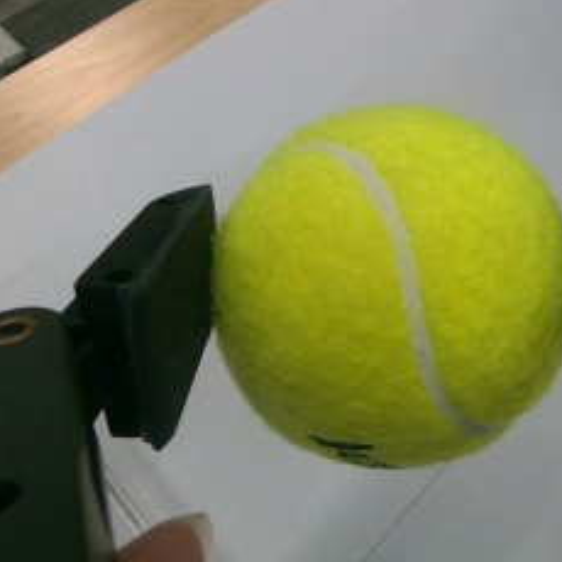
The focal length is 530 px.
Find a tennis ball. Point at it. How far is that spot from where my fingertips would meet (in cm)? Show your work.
Where the fingertips would meet: at (380, 246), depth ≈ 10.8 cm
Tennis ball: at (394, 265), depth ≈ 6.4 cm
Ahead = object depth − fingertip depth = 6.4 − 10.8 = -4.4 cm
Right of the fingertips ≈ 0.0 cm
Down from the fingertips ≈ 0.4 cm
Total distance = √(ahead² + right² + down²) = √((-4.4)² + 0.0² + 0.4²) = 4.4 cm
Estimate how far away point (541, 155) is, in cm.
31.9
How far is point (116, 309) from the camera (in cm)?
6.8
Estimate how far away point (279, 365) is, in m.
0.070
